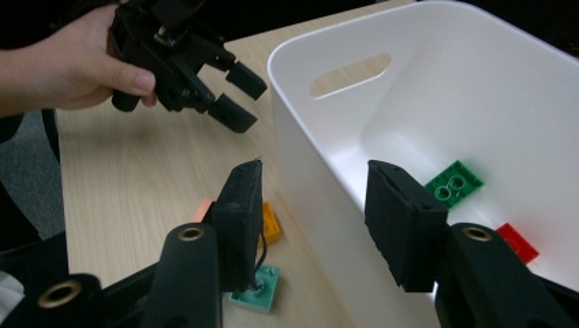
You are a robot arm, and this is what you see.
[request] Who's farther from the camera here, the point at column 75, row 130 or the point at column 336, row 309?
[reply] point at column 75, row 130
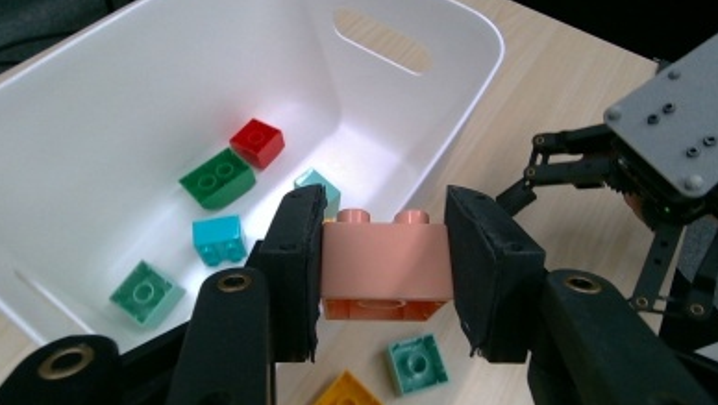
[request] Who's farther from the camera here, the point at column 376, row 36 or the point at column 45, row 330?
[reply] point at column 376, row 36
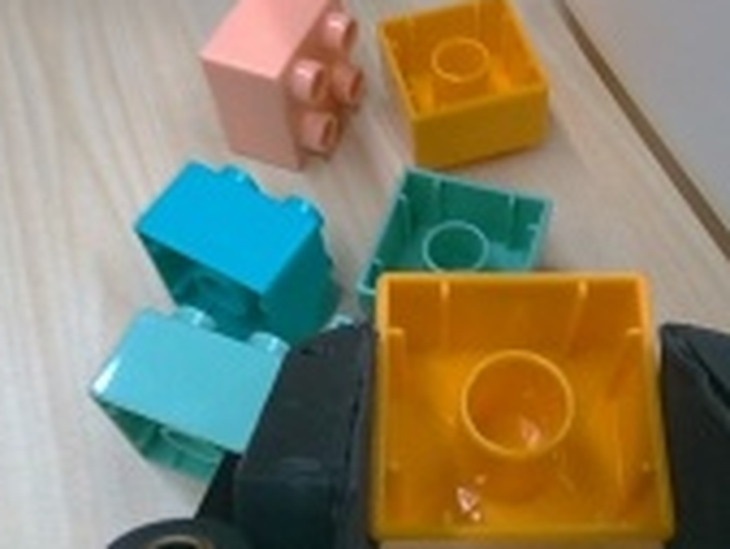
[request] Who's farther from the camera here, the point at column 149, row 105 or the point at column 205, row 356?
[reply] point at column 149, row 105
